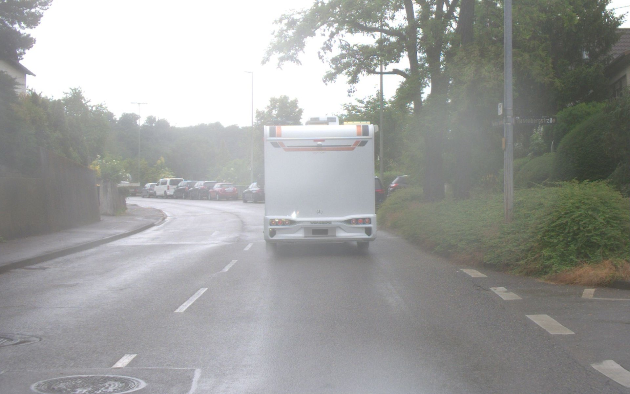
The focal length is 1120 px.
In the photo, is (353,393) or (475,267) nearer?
(353,393)

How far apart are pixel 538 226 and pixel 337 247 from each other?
4.63 m

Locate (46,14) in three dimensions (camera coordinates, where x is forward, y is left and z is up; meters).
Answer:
(27.13, 6.44, 4.27)

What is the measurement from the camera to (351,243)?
2184 cm

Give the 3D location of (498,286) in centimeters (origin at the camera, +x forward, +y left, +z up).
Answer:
(1611, -266, -132)

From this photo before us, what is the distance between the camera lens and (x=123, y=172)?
170ft

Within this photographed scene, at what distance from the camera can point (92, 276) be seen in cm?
1830

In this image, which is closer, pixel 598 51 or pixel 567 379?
pixel 567 379

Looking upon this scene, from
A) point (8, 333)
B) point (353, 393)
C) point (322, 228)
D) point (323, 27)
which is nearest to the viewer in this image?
point (353, 393)

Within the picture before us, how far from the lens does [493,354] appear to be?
987cm

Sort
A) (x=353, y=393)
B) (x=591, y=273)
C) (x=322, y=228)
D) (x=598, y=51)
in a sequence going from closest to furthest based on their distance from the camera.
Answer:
(x=353, y=393) < (x=591, y=273) < (x=322, y=228) < (x=598, y=51)

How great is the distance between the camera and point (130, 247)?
27.0m

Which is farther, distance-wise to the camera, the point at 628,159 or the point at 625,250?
the point at 628,159

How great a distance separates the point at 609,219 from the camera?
55.8ft

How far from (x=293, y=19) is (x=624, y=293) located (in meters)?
17.0

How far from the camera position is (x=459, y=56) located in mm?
31070

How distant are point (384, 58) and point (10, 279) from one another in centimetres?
2258

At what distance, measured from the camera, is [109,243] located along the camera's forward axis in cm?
2832

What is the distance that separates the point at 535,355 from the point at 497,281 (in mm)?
6622

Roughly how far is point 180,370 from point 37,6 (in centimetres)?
1934

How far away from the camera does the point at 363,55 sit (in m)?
38.2

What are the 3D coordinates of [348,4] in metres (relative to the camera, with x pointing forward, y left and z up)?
(36.69, -1.17, 6.11)

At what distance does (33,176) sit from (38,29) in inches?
205
